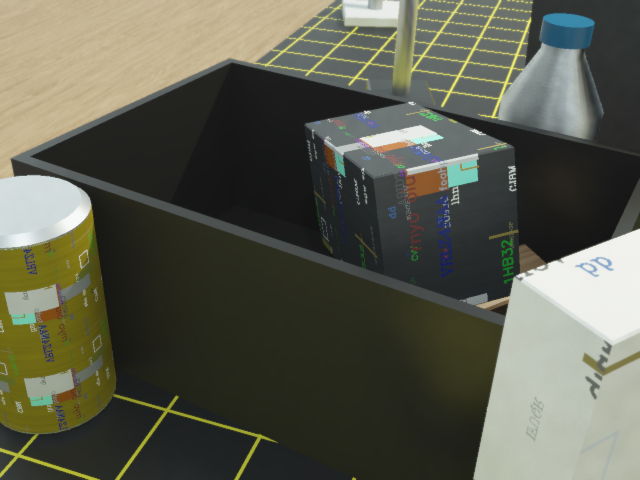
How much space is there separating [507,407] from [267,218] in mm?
365

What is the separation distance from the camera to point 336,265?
328 millimetres

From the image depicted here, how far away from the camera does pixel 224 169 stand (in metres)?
0.579

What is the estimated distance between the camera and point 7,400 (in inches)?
15.17

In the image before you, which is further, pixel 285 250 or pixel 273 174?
pixel 273 174

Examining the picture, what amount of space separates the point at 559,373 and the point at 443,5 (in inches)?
40.33

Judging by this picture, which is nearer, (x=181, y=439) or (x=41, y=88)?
(x=181, y=439)

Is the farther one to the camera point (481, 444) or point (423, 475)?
point (423, 475)

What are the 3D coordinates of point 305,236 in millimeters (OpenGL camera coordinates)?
(-11, 3, -572)

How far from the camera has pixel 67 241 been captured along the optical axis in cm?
35.0

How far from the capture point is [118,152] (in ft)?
1.539

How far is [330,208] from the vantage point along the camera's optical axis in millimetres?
441

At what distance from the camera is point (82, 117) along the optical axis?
2.881 metres

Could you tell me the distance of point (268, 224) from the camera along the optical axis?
0.585 metres

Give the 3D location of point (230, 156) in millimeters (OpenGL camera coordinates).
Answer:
(-68, 64, -582)

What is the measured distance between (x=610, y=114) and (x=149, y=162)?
0.333 metres

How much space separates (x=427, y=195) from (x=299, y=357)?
9.7 centimetres
